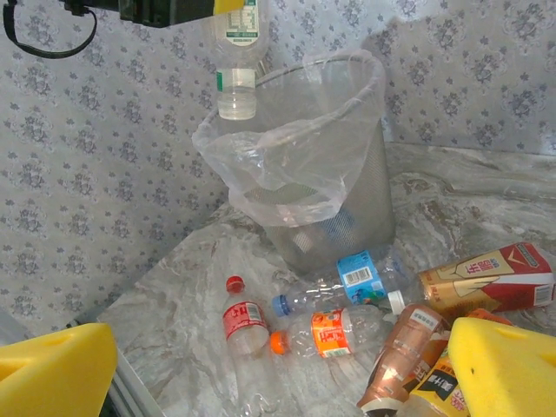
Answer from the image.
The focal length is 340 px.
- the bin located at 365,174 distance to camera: 448 mm
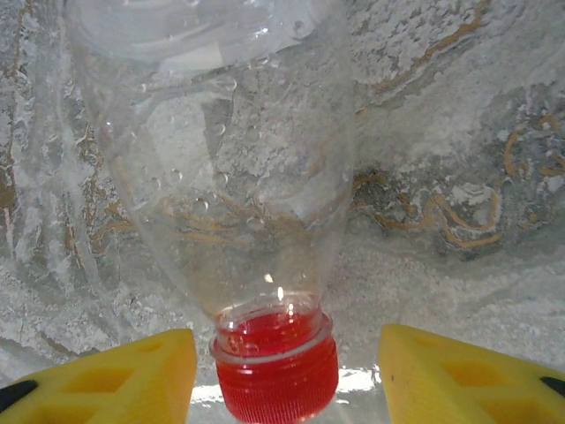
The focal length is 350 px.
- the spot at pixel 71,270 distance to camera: 144 mm
